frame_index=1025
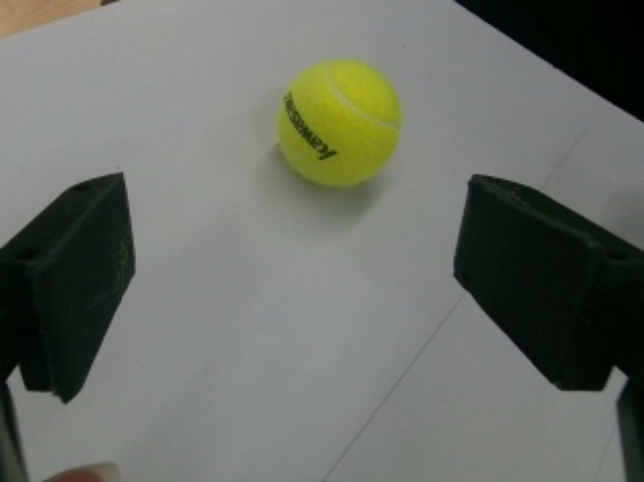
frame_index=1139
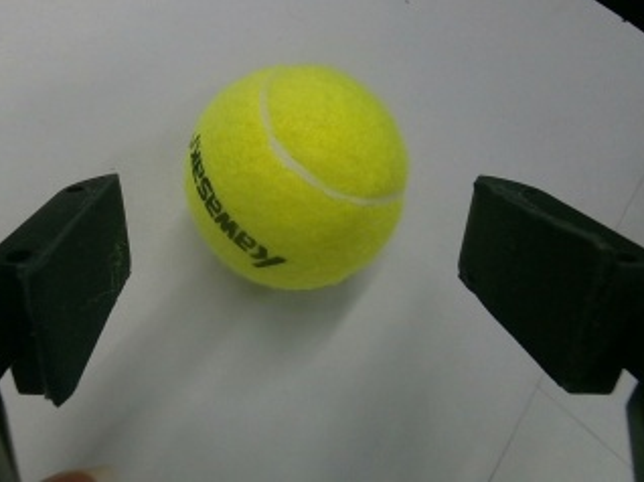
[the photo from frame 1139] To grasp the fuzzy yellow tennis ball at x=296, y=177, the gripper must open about 6 centimetres.
